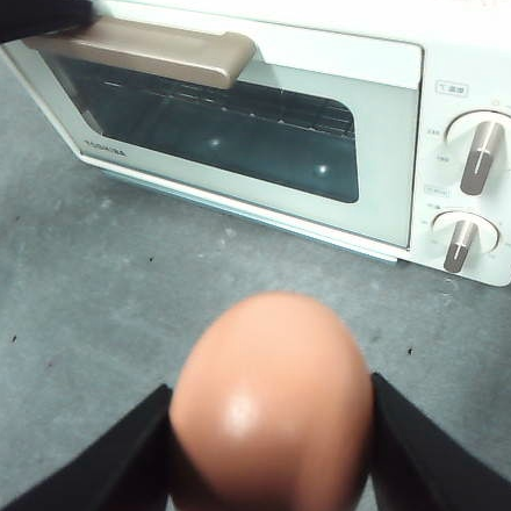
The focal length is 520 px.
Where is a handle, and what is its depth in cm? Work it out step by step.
Pixel: (207, 59)
Edge pixels: (135, 70), (142, 23)
Size in pixels = √((142 - 135)² + (70 - 23)²) = 48 px
True size ≈ 2.4 cm
Depth = focal length · true size / size in pixels = 520 · 2.4 / 48 = 26.0 cm
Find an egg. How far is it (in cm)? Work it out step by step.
Pixel: (272, 402)
Edge pixels: (170, 421), (371, 421)
Size in pixels = 371 - 170 = 201 px
True size ≈ 3.8 cm
Depth = focal length · true size / size in pixels = 520 · 3.8 / 201 = 9.8 cm
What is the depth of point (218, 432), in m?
0.091
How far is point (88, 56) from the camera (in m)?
0.276
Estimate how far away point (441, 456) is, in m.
0.084
